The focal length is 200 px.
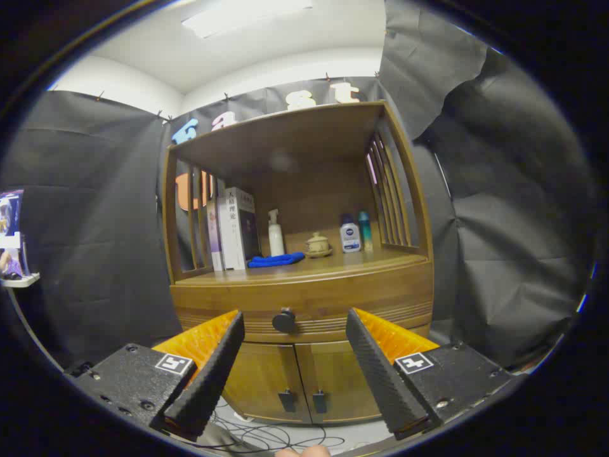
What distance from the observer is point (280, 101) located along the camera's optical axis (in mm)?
1214

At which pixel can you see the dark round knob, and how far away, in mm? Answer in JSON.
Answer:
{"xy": [285, 320], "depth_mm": 291}

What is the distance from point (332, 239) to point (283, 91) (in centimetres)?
139.0

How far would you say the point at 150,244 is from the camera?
988mm

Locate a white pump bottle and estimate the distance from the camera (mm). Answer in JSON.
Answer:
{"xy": [276, 233], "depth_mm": 666}

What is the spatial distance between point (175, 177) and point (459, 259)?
118.7 cm

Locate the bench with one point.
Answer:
(368, 261)

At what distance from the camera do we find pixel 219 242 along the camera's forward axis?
55.9 centimetres

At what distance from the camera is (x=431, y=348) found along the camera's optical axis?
6.9 centimetres

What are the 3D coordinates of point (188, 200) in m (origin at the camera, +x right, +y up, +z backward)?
(-0.318, 0.089, -0.495)

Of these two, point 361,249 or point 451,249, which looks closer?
point 361,249

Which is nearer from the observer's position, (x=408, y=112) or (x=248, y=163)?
(x=248, y=163)

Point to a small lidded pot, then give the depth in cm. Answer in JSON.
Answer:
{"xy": [318, 244], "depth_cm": 61.3}

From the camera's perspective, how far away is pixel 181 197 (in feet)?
3.676

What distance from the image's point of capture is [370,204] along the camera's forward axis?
2.211ft

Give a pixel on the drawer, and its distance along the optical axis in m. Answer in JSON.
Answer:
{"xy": [318, 304], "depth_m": 0.324}

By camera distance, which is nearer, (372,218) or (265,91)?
(372,218)

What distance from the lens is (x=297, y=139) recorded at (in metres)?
0.492

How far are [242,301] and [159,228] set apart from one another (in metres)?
1.131

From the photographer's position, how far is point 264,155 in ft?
1.838

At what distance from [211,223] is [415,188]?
0.536 m

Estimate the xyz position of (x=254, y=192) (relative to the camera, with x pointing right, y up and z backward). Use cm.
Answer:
(-18.3, 15.5, -72.9)

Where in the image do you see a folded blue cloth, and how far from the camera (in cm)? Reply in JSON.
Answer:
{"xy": [276, 259], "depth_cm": 55.0}
